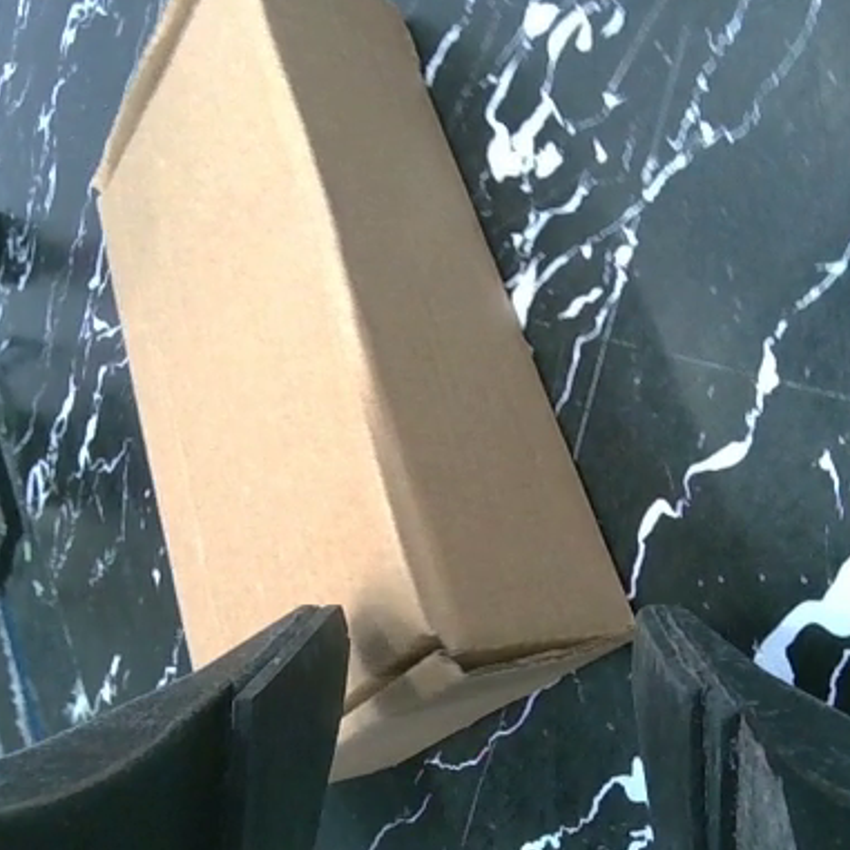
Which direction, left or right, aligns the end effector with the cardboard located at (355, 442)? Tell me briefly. The cardboard located at (355, 442) lies to the gripper's left.
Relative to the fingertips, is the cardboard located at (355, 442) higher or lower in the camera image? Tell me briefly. In the camera image, the cardboard located at (355, 442) appears higher than the fingertips.
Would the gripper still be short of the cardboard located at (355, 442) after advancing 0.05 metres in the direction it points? No
